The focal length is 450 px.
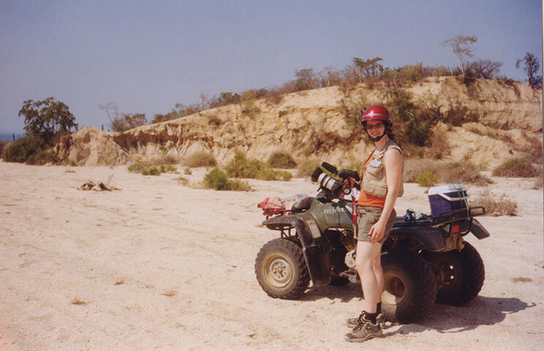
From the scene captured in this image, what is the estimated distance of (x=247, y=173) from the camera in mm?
20500

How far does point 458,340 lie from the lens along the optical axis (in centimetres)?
384

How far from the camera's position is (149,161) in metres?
33.8

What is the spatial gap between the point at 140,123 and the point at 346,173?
39.4 m

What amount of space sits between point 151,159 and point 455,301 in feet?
105

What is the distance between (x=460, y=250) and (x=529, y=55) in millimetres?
20479

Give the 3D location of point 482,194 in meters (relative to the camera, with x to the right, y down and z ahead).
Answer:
(5.31, 0.47, 11.20)

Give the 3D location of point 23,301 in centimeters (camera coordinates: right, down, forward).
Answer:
(-254, 128, 454)

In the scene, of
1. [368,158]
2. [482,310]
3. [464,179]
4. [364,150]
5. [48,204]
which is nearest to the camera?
[368,158]

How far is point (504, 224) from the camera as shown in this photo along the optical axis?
922 cm

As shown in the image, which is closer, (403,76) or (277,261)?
(277,261)

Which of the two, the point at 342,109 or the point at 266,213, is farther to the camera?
the point at 342,109

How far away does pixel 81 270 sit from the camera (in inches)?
228

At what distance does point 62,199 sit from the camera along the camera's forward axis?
1156 cm

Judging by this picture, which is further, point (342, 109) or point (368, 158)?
point (342, 109)

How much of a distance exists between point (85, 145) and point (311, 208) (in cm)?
2926

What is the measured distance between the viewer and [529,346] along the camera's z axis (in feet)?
12.2

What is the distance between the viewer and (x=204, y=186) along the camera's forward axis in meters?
15.9

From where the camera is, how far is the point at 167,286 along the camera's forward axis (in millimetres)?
5375

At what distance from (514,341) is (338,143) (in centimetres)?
2504

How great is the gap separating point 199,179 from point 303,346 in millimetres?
16443

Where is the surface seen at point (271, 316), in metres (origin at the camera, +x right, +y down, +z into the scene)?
(0.00, 1.42, 4.49)

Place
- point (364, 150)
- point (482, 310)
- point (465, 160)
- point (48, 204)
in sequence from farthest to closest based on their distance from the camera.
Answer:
point (364, 150) → point (465, 160) → point (48, 204) → point (482, 310)
